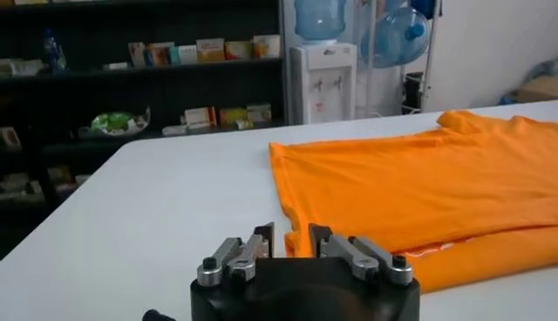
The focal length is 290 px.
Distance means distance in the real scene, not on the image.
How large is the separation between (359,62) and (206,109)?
38.29 inches

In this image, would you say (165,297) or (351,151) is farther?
(351,151)

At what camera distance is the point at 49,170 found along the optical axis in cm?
179.1

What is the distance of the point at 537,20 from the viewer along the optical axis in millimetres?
1821

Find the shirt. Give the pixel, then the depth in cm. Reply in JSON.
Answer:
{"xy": [418, 184], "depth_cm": 36.5}

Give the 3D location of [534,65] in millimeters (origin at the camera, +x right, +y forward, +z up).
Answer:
(1745, 1946, 676)

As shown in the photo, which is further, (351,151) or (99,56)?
(99,56)

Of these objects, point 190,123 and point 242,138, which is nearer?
point 242,138

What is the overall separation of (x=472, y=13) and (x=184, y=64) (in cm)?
174.8

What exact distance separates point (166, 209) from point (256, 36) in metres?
1.42

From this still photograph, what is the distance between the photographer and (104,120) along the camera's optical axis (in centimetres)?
154.8

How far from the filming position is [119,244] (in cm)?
30.1

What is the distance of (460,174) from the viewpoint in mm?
380

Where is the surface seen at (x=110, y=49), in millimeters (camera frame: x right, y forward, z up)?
(-949, 1601, 649)

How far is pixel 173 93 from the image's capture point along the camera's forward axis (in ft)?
5.65

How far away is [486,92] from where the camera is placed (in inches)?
78.07

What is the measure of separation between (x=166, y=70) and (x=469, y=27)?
1.88 metres

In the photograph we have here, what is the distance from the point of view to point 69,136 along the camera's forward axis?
63.56 inches
